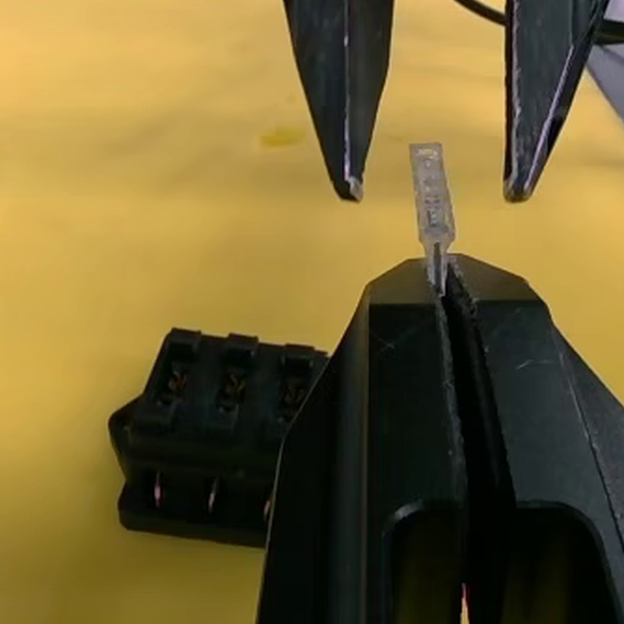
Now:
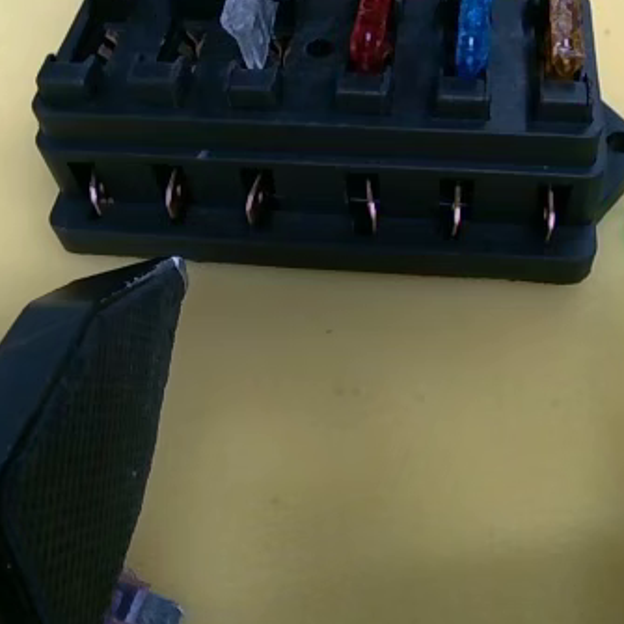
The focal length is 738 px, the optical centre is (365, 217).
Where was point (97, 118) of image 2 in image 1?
[174, 442]
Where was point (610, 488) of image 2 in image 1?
out of view
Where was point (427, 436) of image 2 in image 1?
out of view
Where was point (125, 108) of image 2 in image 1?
[194, 439]
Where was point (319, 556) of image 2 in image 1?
out of view
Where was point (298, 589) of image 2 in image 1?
out of view
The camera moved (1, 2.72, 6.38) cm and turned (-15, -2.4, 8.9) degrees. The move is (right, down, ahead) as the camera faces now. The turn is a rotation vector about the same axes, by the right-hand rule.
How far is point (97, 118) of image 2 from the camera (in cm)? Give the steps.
Match in image 1: (174, 442)
Lens distortion: small
Without the rotation = (174, 442) rotated by (15, 2.4, -8.9) degrees = (235, 264)
Disparity in y = 264 - 118 = 146 px
Pixels from centre = 264 - 217 = 47 px
Depth = (focal length * move down - pixels from centre * move ahead) / disparity = (738 * 2.72 - 47 * 6.38) / 146 = (2007.36 - 299.86) / 146 = 1707.5 / 146 = 11.7 cm
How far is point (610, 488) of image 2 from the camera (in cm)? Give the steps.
Match in image 1: out of view, so can't triangulate
Depth ≈ 10.0 cm
